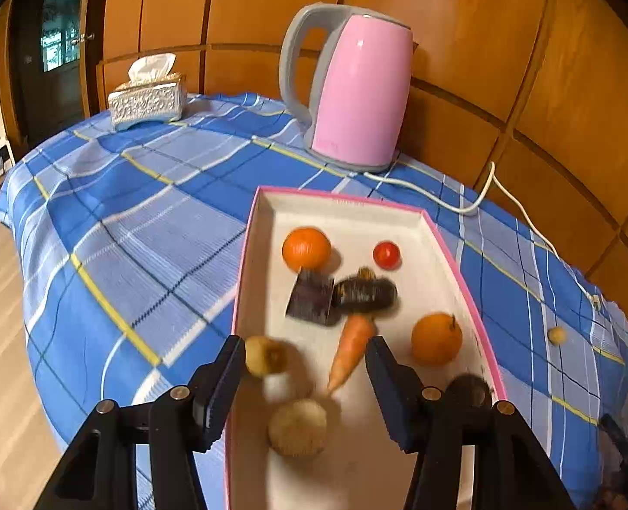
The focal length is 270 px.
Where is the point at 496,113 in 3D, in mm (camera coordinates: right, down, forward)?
(339, -267, 357)

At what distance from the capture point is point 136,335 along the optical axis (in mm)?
153

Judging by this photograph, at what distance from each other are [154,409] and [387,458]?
0.14 metres

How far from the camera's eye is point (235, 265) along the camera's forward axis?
21.7 centimetres

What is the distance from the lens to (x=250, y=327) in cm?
17.3

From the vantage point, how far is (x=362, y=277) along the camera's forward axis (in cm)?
18.1

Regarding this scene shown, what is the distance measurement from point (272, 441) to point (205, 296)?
0.392 ft

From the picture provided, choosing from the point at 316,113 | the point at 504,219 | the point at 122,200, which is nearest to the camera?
the point at 122,200

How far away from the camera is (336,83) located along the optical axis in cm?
29.5

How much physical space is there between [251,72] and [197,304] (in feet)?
2.03

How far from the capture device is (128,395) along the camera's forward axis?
0.13 m

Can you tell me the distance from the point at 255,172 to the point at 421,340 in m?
0.28

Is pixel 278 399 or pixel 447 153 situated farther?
pixel 447 153

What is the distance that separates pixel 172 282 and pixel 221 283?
1.61 inches

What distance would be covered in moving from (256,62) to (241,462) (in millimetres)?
729

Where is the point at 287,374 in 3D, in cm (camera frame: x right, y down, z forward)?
(-1.7, 7.7, 15.8)

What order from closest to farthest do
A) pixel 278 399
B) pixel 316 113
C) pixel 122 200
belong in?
1. pixel 278 399
2. pixel 122 200
3. pixel 316 113

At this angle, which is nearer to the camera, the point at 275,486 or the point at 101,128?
the point at 275,486

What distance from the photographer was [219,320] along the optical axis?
17.7 centimetres

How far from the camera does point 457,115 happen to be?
40.2cm

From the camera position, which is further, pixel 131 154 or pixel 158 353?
pixel 131 154

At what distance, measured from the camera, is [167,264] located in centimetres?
20.4

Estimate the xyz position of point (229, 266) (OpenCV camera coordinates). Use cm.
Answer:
(-7.0, 0.9, 21.5)
